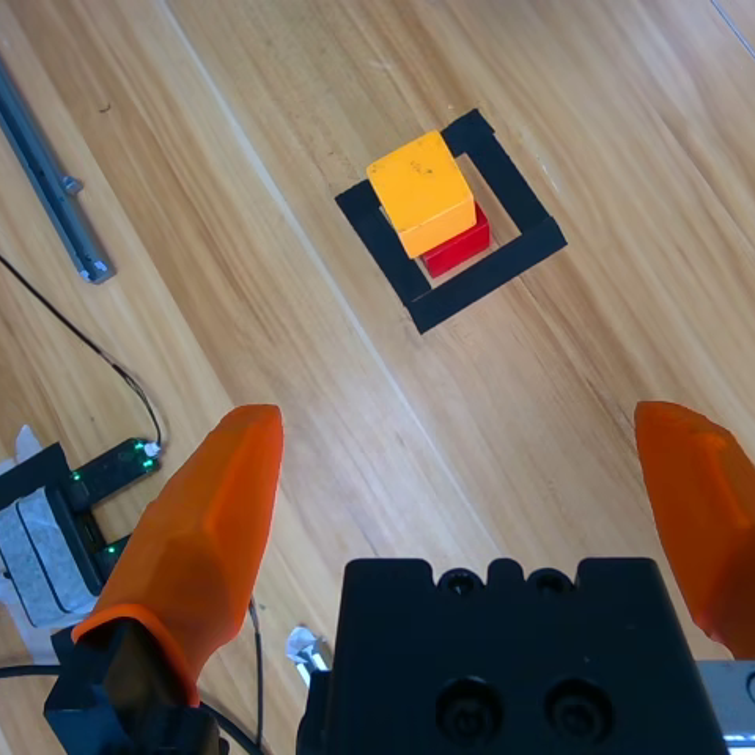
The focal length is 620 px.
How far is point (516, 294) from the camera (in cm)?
36.4
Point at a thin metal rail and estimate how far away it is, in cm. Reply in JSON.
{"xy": [27, 142], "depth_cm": 38.5}
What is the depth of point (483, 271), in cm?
36.7
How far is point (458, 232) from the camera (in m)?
0.319
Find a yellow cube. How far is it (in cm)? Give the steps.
Location: (425, 189)
Opposite edges: (400, 149), (449, 240)
Size in the image = √((449 - 400)² + (240 - 149)²) = 103 px
Real size ≈ 5.1 cm
Distance from the camera = focal length × real size / size in the image = 620 × 5.1 / 103 = 30.7 cm
